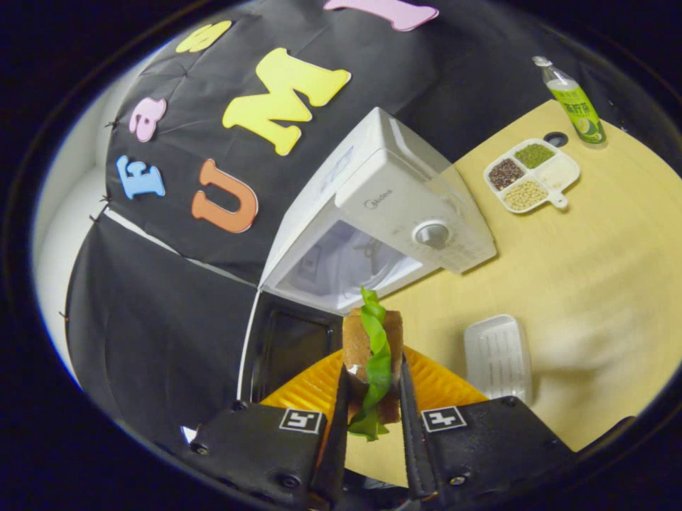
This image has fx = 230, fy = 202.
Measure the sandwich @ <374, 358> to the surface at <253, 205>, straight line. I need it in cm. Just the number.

83.5

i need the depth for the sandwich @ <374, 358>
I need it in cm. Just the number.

10.3

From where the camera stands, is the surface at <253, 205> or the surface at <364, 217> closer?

surface at <364, 217>

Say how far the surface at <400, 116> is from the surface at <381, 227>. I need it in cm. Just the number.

45.2

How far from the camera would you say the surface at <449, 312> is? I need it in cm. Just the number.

33.4

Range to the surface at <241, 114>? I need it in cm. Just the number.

52.4

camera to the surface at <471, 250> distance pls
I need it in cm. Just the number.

28.5

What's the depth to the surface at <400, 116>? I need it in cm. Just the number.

48.1

